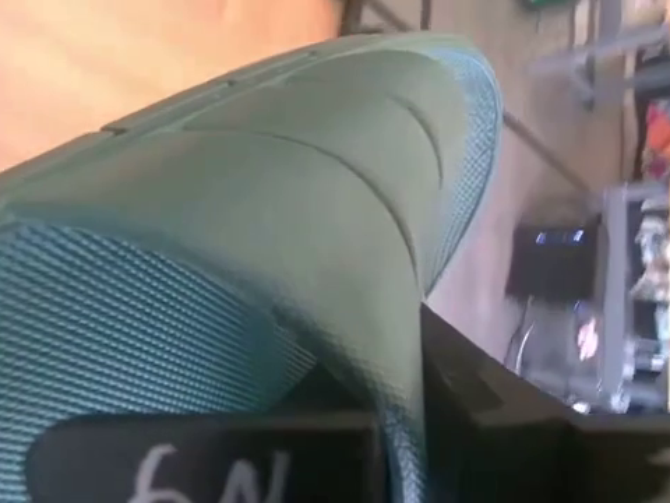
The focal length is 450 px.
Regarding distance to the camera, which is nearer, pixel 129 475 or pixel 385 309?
pixel 129 475

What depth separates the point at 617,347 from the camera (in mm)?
2531

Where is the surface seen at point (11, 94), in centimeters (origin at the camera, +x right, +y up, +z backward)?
(-18.1, 8.8, -25.3)

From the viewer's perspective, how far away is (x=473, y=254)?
2.490 meters

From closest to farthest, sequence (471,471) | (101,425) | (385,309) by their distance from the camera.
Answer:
(101,425)
(471,471)
(385,309)

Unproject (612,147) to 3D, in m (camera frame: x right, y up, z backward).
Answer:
(2.661, 0.999, -4.316)

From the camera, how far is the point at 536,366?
114.71 inches

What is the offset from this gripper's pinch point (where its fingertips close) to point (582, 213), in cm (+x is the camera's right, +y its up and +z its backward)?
(163.6, 27.4, -288.7)

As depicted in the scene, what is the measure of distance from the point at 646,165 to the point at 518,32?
7.754ft

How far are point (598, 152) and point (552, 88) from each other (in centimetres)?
111.5

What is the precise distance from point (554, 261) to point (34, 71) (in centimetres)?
279.9

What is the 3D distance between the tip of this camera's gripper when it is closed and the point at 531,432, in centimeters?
6.2

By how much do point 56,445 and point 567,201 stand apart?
11.366 feet

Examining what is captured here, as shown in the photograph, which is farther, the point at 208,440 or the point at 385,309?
the point at 385,309

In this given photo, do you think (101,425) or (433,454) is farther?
(433,454)

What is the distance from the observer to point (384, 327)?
0.254ft

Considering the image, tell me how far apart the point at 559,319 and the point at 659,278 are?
2.035 ft

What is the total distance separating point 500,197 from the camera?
2.728 m

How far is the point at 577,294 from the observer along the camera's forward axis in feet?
8.208

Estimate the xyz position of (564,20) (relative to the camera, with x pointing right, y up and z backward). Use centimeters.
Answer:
(161.6, 162.5, -316.0)

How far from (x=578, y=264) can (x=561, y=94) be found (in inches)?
63.50

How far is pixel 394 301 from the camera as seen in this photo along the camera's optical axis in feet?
0.273

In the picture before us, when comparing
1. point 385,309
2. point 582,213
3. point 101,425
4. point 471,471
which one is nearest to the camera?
point 101,425

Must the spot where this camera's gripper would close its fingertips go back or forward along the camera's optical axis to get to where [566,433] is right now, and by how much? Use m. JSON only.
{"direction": "back", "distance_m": 0.068}

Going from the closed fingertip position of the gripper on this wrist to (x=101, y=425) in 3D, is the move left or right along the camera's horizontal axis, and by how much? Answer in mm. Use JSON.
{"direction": "left", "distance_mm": 28}

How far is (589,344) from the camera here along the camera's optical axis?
2.821 m

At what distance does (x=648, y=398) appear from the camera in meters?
2.437
